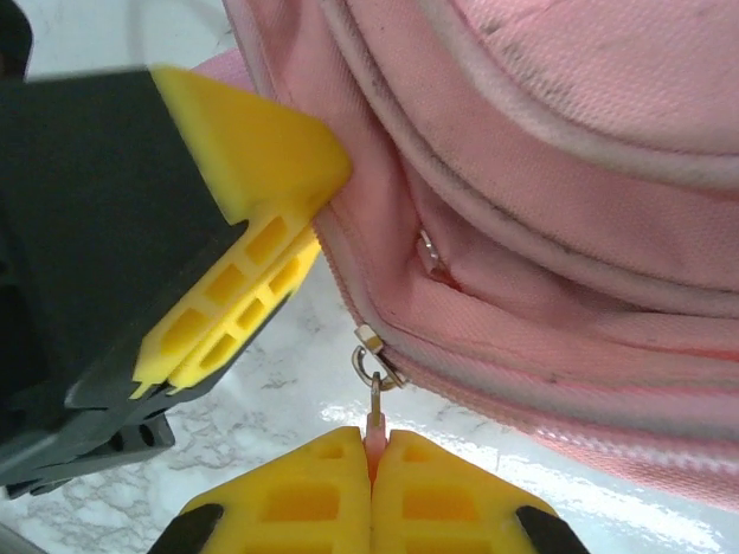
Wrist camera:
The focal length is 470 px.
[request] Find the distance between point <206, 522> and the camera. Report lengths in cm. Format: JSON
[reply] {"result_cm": 6}
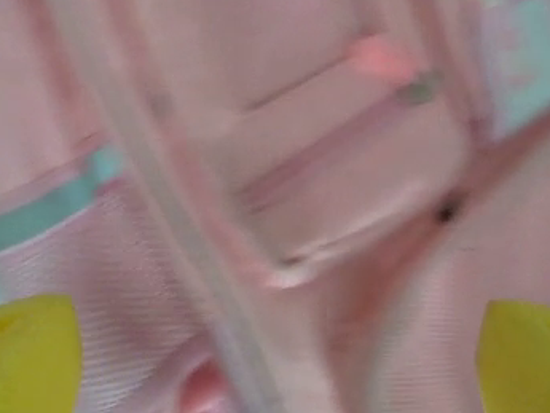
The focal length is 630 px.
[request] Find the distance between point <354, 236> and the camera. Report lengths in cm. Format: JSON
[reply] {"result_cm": 22}
